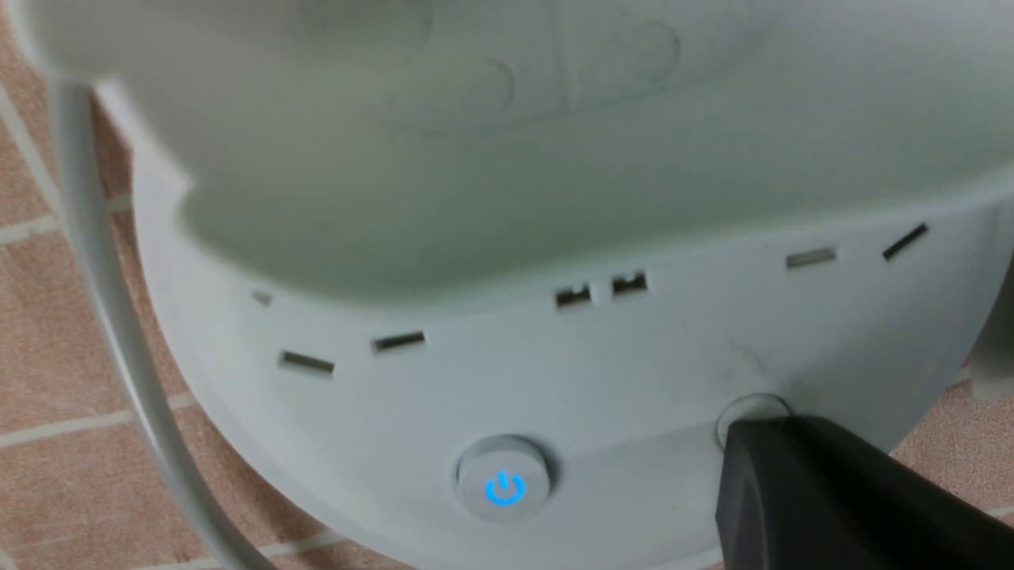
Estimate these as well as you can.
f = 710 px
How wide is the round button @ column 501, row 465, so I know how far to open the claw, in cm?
approximately 1.5 centimeters
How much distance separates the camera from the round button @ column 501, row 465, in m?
approximately 0.117 meters
